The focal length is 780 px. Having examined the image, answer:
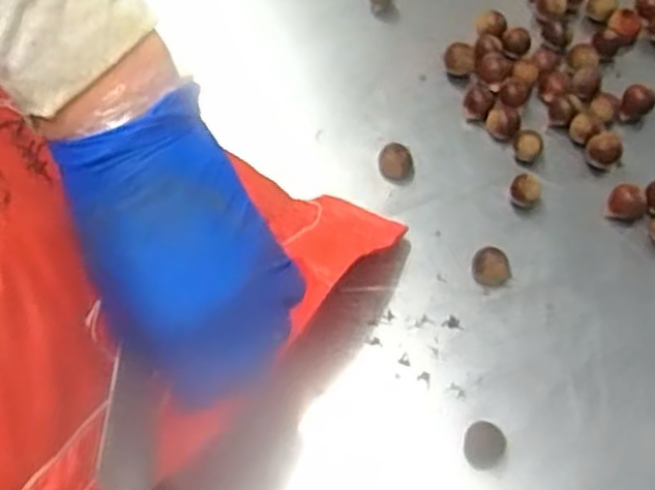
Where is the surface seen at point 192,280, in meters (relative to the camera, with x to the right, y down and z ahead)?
(-0.053, 0.014, 0.308)

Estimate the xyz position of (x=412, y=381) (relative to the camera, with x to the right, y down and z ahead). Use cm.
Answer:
(5.0, 8.1, 46.4)

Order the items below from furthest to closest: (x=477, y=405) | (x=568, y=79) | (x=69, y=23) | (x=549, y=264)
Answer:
(x=568, y=79) > (x=549, y=264) > (x=477, y=405) > (x=69, y=23)

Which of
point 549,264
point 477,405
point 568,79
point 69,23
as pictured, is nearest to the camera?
point 69,23

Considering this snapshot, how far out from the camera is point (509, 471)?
0.43m

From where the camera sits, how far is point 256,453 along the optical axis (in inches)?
17.32

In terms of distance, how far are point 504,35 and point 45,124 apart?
0.39 metres

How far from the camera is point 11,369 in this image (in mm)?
318

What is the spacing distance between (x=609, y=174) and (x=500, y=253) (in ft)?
0.36

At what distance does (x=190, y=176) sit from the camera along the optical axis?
0.30 m

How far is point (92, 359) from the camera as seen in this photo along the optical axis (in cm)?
35.3

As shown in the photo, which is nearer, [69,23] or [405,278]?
[69,23]

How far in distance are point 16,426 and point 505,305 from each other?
292 millimetres

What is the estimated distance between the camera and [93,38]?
284 mm

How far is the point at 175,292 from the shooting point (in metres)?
0.31

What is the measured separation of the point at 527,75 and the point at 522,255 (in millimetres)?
137

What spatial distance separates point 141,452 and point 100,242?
114 millimetres

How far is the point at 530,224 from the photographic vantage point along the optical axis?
1.700 ft

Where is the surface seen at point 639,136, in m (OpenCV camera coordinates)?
(0.222, -0.077, 0.553)

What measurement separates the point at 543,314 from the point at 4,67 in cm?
33.8

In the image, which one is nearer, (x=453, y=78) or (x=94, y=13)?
(x=94, y=13)

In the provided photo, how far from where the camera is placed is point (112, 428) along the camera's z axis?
1.180 feet

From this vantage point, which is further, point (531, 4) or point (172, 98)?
point (531, 4)
